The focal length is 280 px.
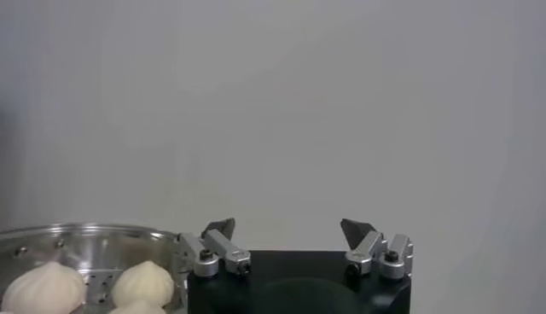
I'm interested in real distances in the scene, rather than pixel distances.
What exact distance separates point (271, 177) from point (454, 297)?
1.204ft

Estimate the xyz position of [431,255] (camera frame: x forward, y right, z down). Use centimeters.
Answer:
(44.8, 25.1, 15.7)

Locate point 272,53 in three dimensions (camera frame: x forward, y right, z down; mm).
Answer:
(603, -8, -226)

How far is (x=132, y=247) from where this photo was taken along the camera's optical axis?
1.488 feet

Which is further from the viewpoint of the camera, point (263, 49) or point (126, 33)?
point (126, 33)

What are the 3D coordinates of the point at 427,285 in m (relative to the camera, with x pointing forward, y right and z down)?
(0.446, 0.244, 0.204)

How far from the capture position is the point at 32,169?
967 mm

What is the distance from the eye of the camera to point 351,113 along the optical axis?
20.47 inches

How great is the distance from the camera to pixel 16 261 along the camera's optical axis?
0.375 meters

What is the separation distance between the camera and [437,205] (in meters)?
0.450

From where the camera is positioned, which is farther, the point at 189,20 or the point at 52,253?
the point at 189,20

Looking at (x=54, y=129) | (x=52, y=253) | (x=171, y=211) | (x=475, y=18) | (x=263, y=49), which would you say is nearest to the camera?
(x=52, y=253)

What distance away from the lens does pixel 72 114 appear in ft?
2.983

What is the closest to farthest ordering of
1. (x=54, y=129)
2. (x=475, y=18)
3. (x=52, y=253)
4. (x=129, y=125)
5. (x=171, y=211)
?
(x=52, y=253)
(x=475, y=18)
(x=171, y=211)
(x=129, y=125)
(x=54, y=129)

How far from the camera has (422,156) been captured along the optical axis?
0.465 meters

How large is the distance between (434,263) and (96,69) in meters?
1.035

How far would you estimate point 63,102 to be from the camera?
939mm

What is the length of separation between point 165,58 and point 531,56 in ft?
2.530

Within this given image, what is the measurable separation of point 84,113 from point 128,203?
36.3cm

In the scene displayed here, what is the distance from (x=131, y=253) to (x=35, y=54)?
105.9 cm

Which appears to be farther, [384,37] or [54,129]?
[54,129]

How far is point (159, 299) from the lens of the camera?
1.196 feet

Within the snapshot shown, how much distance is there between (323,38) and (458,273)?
0.475 metres
